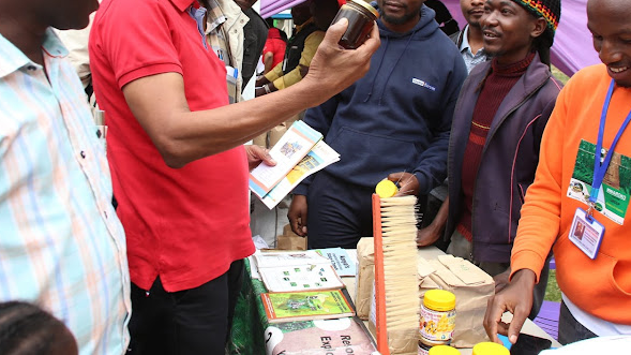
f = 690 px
Operator: How far does the camera sit from the blue lanyard at (x=610, y=152) (feet)? Answer in JSON.
Robot: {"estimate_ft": 5.0}
Operator: Tell me the distance from the viewpoint to the green book at (x=305, y=306). In feet, please. Answer in JSON.
Robot: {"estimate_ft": 5.6}
Operator: How much is the distance from the spot at pixel (x=166, y=262) to the blue lanyard at (x=610, y=152) (feet)? Answer in JSON.
Robot: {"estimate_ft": 3.3}
Operator: What depth does the camera see the spot at pixel (x=166, y=262) at (feet)? Answer in JSON.
Robot: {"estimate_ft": 4.9}
Operator: Where along the depth axis is the spot at pixel (x=117, y=38), counting from the camera (feet)? Answer in JSON.
Robot: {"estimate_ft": 4.5}
Operator: Say the depth of the spot at pixel (x=129, y=185). In feet, please. Answer in JSON.
Robot: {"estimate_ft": 4.9}
Operator: What's the camera depth reading for the spot at pixel (x=205, y=267) (feet)? Answer in JSON.
Robot: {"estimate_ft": 5.0}
